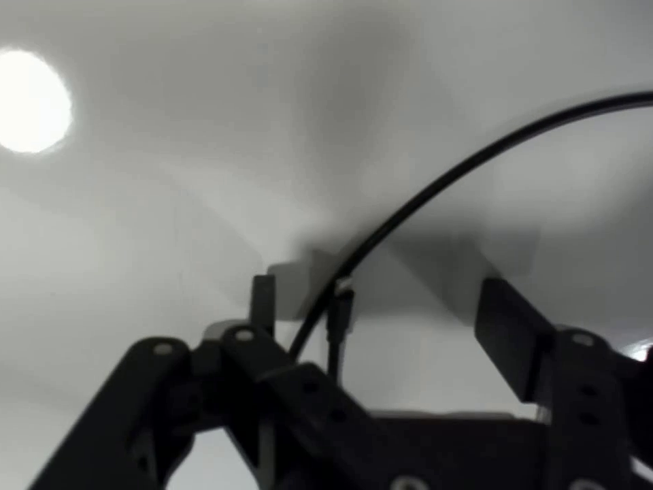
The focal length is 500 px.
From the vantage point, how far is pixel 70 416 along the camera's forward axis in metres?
0.191

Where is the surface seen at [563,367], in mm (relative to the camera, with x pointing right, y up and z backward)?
(48, -25, -106)

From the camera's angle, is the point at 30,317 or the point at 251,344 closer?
the point at 251,344

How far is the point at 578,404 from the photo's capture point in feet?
0.309

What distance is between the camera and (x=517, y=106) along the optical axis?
0.148m

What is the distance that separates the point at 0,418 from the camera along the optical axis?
19.2 cm

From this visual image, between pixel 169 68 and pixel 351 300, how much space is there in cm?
9.1

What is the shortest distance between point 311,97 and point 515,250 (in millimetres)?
81

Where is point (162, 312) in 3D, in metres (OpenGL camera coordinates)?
(-0.059, -0.024, -0.174)

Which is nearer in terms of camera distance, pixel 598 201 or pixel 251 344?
pixel 251 344

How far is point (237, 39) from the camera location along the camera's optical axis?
0.141m

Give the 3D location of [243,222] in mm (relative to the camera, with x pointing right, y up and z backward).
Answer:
(-27, 7, -161)

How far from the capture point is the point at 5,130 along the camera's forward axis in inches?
5.93

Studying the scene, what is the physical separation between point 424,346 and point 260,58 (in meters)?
0.110

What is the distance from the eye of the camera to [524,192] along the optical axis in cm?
15.7

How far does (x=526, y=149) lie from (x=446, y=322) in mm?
62

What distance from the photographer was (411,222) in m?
0.161

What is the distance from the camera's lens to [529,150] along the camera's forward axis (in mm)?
152

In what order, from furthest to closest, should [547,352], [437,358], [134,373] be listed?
[437,358] > [547,352] > [134,373]

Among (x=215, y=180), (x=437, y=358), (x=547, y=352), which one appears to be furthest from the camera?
(x=437, y=358)

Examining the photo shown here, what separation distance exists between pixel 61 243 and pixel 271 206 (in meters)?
0.073

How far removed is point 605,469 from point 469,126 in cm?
10.0

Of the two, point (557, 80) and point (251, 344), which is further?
point (557, 80)
